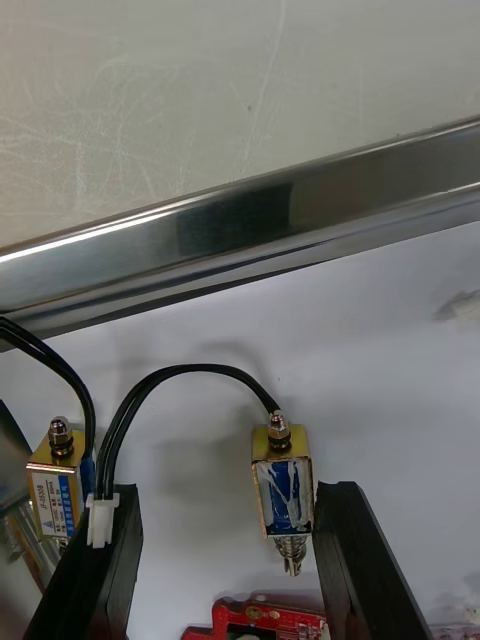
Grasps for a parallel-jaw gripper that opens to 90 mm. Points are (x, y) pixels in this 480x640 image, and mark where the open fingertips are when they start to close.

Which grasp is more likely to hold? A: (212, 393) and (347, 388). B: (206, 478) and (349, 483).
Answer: B

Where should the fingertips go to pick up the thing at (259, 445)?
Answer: [[217, 485], [341, 481]]

